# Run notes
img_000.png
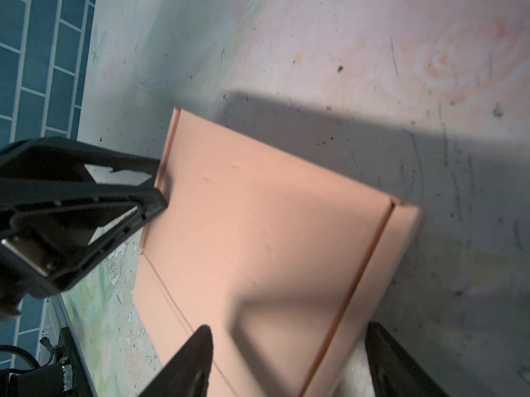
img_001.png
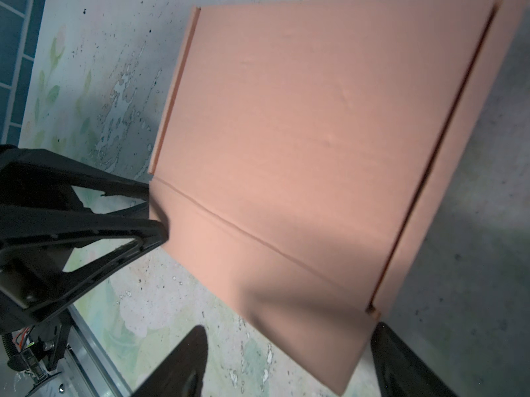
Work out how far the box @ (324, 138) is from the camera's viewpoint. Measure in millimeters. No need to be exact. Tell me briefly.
Depth: 88 millimeters.
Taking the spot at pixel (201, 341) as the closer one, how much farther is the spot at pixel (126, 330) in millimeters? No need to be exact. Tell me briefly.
Something like 143 millimeters.
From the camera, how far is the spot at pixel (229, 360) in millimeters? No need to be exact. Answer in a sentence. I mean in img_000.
That's 106 millimeters.
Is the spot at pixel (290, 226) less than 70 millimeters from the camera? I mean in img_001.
no
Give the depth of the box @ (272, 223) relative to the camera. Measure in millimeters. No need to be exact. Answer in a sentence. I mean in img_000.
Its depth is about 96 millimeters.
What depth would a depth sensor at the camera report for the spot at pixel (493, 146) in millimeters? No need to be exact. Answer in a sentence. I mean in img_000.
The spot at pixel (493, 146) sits about 78 millimeters away.
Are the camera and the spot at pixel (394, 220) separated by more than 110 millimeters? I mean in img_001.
no
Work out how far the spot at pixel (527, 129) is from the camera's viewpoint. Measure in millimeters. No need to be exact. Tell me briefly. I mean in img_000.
Looks like 72 millimeters.
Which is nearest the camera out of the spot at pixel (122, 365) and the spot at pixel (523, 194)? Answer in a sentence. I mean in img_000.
The spot at pixel (523, 194) is closer.
